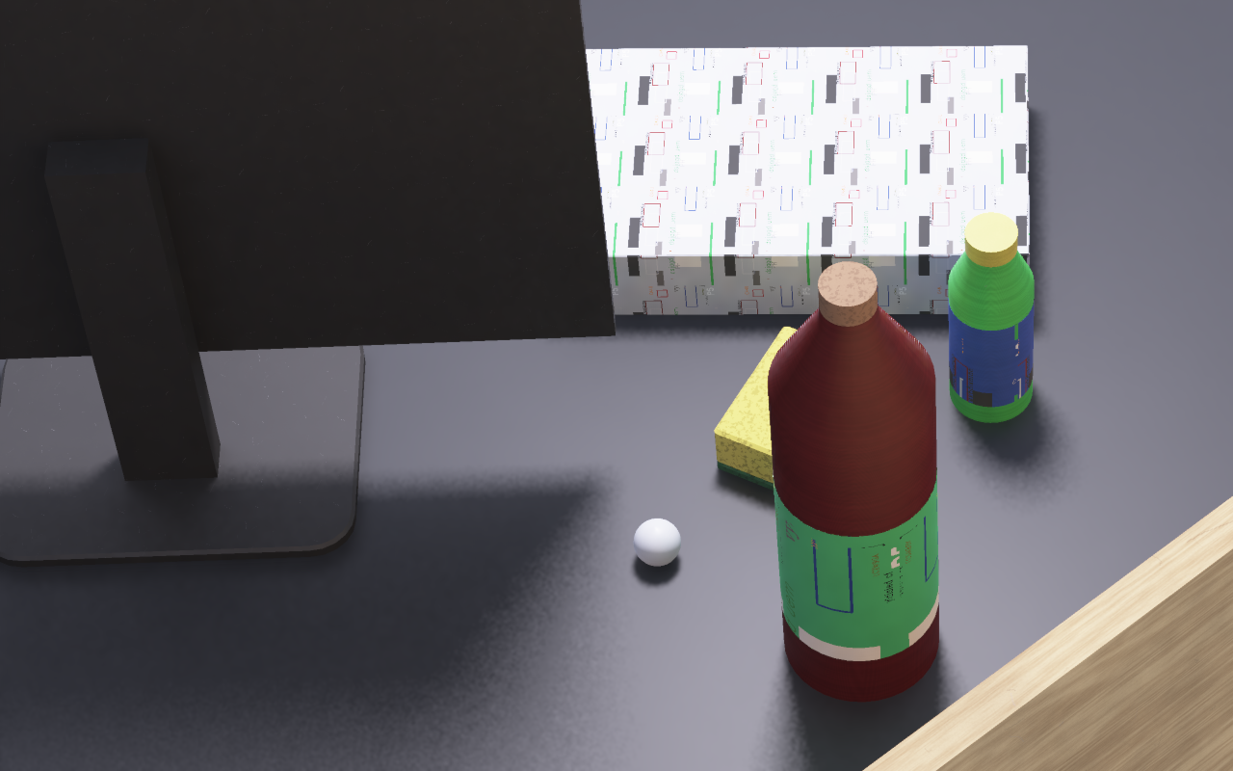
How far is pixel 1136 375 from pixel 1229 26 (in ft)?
0.954

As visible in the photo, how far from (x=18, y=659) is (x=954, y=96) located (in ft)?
2.162

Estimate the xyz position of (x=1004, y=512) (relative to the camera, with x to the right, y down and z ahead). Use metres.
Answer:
(0.224, 0.073, 2.394)

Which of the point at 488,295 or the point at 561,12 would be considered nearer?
the point at 561,12

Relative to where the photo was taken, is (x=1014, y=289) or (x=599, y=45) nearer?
(x=1014, y=289)

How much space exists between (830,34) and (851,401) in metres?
0.564

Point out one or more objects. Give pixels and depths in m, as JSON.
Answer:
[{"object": "monitor", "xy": [265, 250], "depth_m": 2.317}, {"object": "box", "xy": [802, 171], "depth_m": 2.495}]

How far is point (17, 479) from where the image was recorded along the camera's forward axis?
8.026 feet

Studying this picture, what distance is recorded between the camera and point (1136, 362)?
2.456 metres

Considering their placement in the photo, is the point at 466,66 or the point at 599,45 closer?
the point at 466,66

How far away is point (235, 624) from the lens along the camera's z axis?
2381 mm

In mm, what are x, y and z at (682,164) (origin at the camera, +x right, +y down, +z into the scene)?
(40, -134, 2505)

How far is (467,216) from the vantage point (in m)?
2.293

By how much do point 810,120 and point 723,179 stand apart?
0.228ft

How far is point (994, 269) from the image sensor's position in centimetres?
234.4

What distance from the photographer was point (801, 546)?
2.224m

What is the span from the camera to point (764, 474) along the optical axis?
2.406 m

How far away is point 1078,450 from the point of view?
2.418 metres
